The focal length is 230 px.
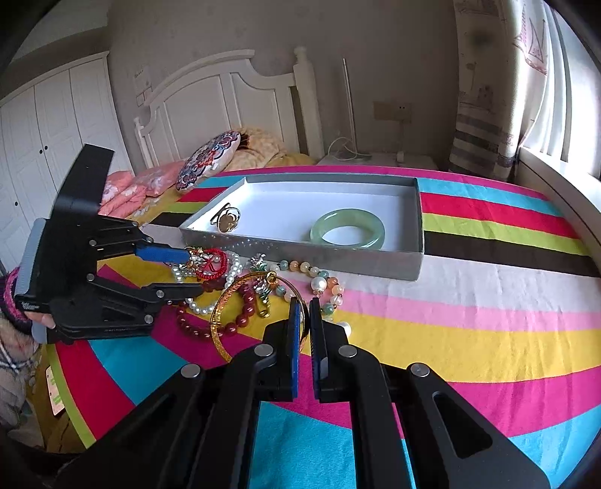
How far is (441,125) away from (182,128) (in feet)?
5.03

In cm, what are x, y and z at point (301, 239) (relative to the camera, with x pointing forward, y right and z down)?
(26.7, -0.1, -1.0)

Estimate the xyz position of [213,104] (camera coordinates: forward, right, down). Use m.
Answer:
(1.086, -0.512, -0.837)

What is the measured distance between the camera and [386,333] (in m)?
0.16

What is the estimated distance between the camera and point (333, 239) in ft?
0.83

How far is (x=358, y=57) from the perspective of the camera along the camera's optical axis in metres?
0.74

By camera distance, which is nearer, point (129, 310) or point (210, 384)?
point (210, 384)

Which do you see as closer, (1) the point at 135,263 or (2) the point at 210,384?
(2) the point at 210,384

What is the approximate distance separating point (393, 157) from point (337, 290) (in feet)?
2.97

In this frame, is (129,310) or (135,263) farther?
(135,263)

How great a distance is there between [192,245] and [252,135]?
3.073ft

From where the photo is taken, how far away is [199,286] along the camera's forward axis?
0.653 feet

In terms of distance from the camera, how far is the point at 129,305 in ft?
0.46

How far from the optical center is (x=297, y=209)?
32.7 cm

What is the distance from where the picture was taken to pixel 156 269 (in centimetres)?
27.5

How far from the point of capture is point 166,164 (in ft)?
4.58

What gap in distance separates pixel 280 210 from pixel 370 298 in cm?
19.7
